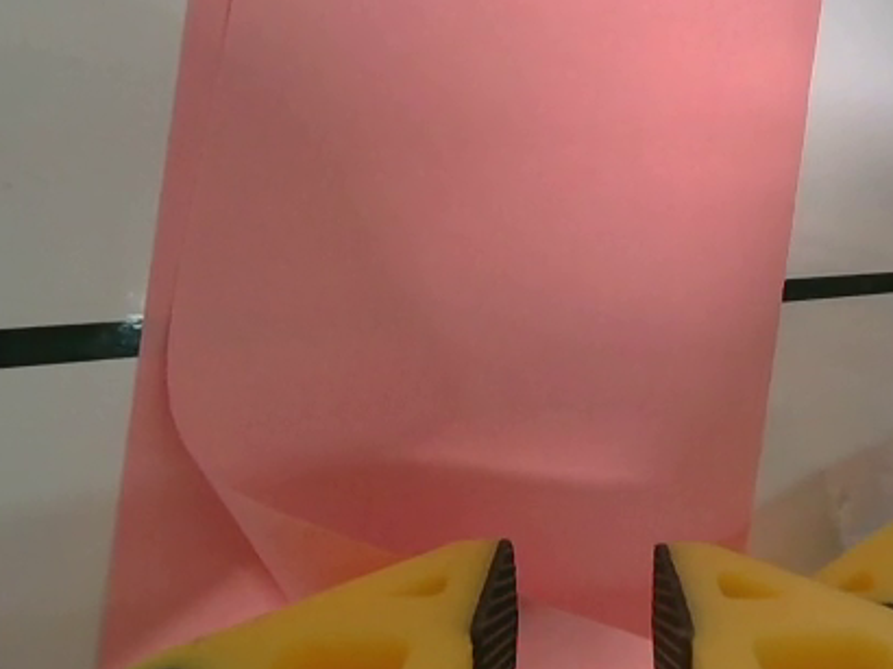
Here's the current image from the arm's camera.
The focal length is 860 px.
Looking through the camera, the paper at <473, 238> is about 11.6 cm away.
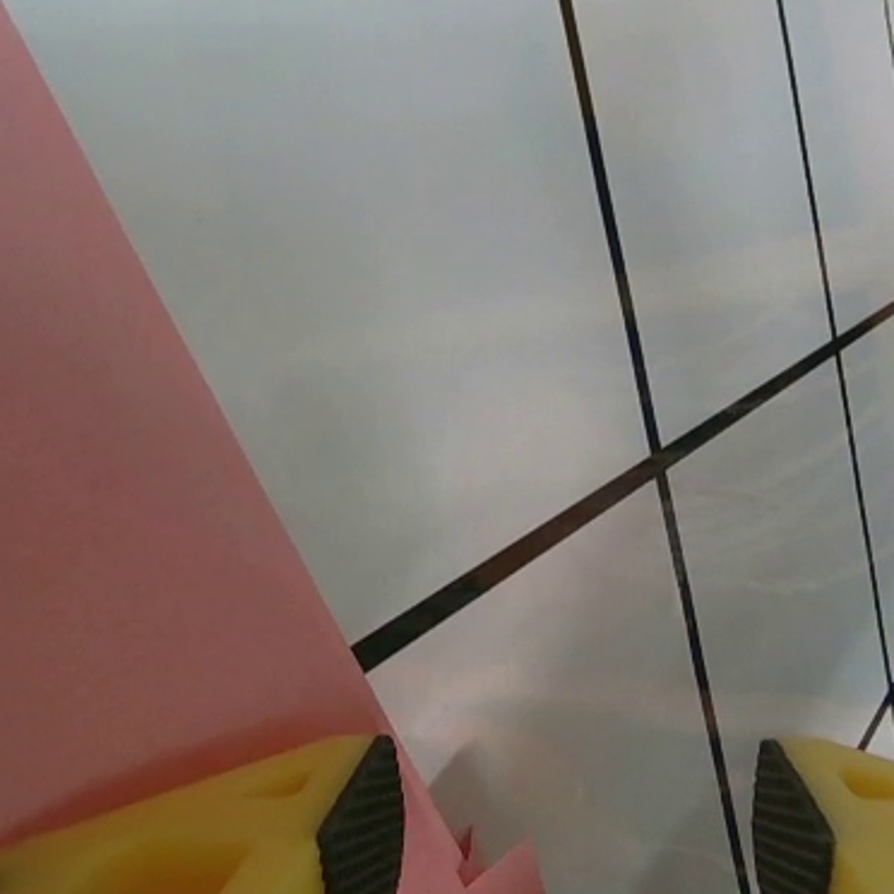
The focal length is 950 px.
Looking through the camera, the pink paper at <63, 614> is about 8.2 cm away.
